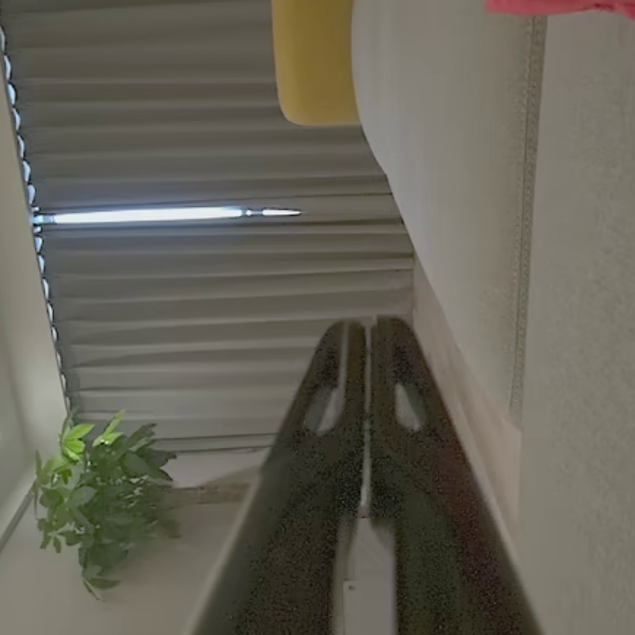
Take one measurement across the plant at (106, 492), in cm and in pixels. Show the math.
Real size ≈ 72.1 cm
Opposite edges: (42, 545), (160, 450)
Size in pixels = √((160 − 42)² + (545 − 450)²) = 151 px
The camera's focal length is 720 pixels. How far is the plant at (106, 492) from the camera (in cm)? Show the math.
Distance = focal length × real size / size in pixels = 720 × 72.1 / 151 = 343.8 cm
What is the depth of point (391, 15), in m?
1.226
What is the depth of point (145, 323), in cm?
403.3
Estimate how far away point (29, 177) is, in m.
3.725
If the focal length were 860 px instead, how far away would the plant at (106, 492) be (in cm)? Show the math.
Distance = focal length × real size / size in pixels = 860 × 72.1 / 151 = 410.6 cm
